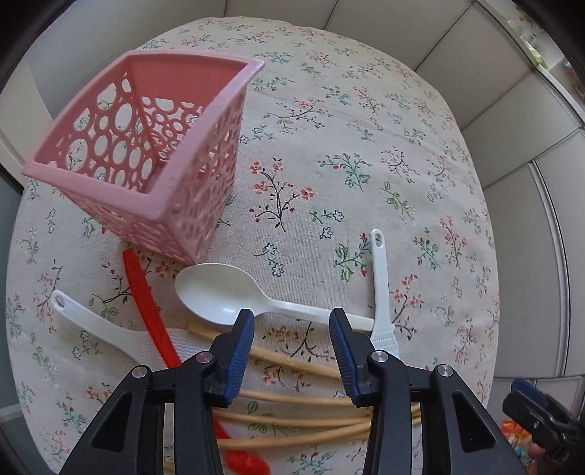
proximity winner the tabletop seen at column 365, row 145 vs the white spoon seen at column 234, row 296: white spoon
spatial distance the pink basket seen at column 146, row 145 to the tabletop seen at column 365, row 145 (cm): 20.5
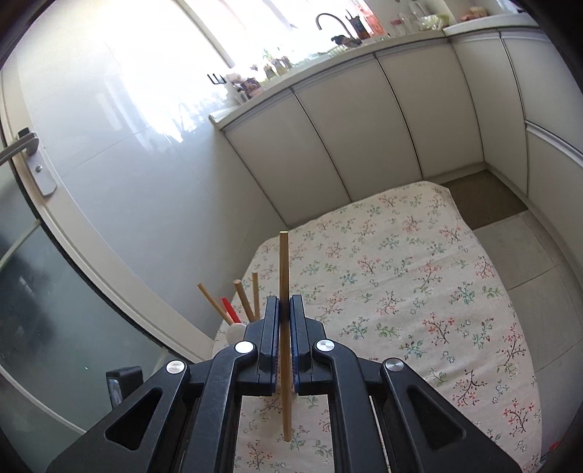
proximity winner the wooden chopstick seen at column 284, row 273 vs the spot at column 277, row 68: wooden chopstick seen at column 284, row 273
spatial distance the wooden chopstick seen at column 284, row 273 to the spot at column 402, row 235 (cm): 42.5
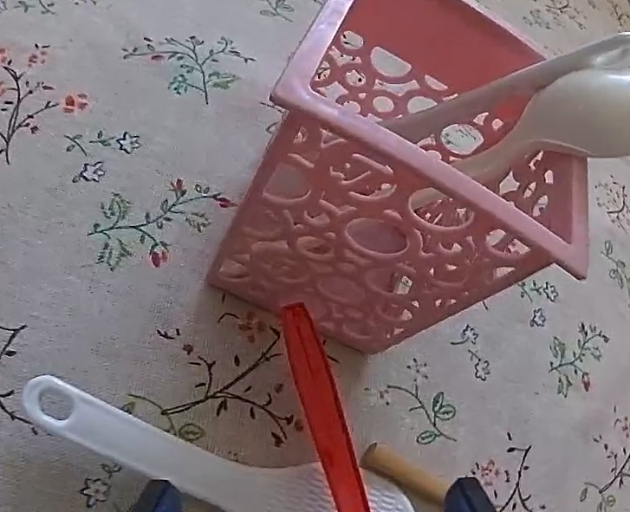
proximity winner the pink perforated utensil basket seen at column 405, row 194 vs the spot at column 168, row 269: pink perforated utensil basket seen at column 405, row 194
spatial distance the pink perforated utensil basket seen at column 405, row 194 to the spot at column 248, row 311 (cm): 8.8
